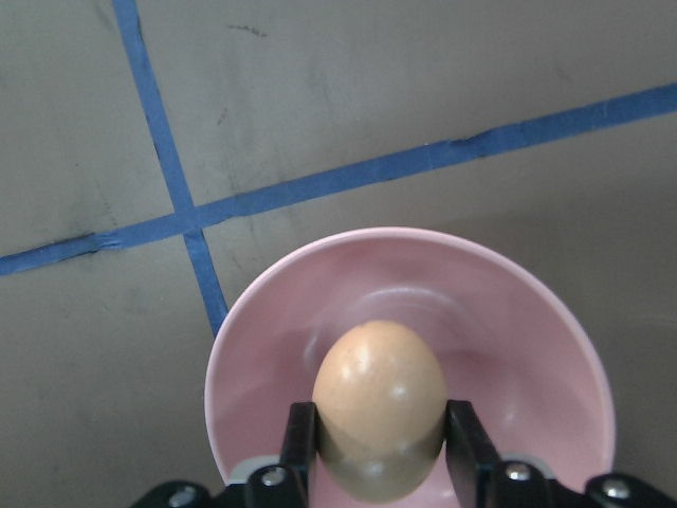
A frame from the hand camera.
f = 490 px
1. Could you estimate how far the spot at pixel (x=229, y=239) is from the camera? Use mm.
~222 mm
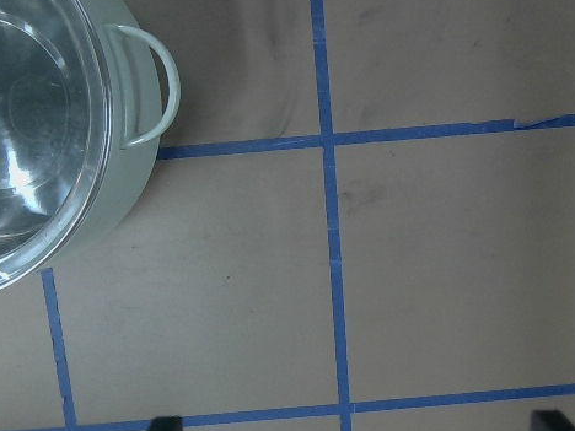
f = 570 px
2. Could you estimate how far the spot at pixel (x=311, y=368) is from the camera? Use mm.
~499 mm
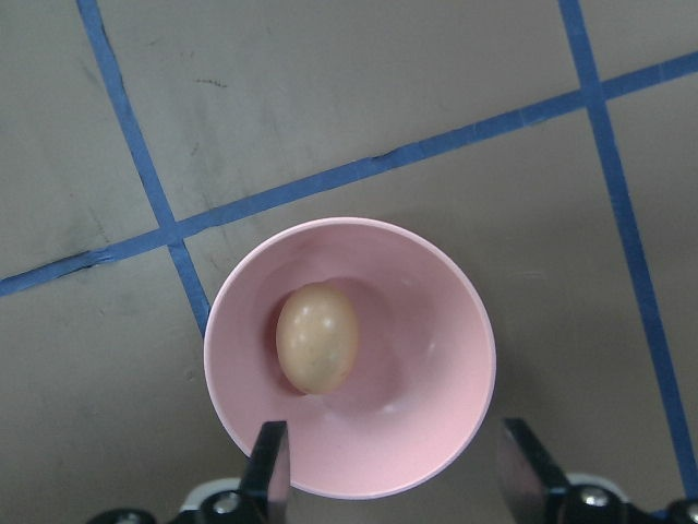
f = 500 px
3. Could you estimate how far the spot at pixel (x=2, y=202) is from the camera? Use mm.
~293 mm
